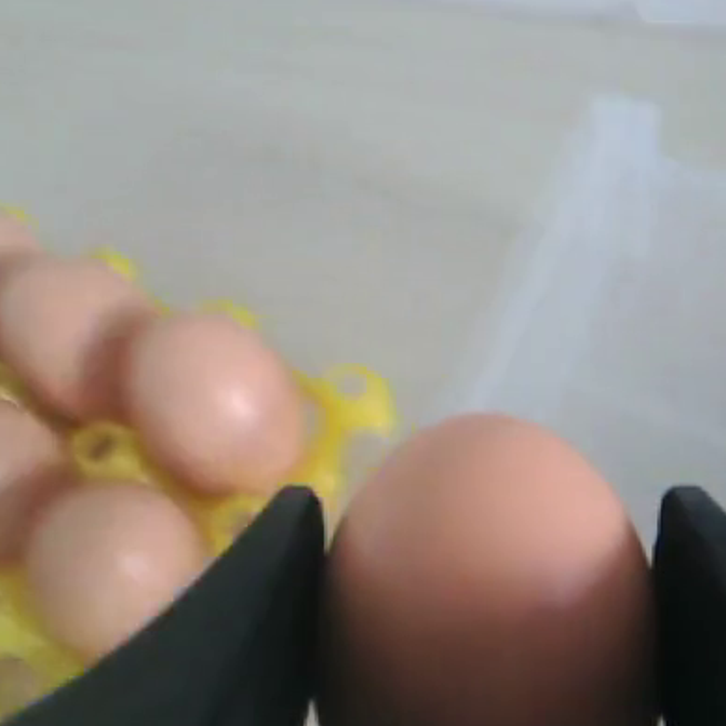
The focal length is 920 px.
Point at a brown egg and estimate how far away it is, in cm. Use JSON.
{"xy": [486, 628], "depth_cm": 9.1}
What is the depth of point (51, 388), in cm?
25.4
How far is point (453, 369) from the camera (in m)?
0.314
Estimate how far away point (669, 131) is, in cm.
36.5
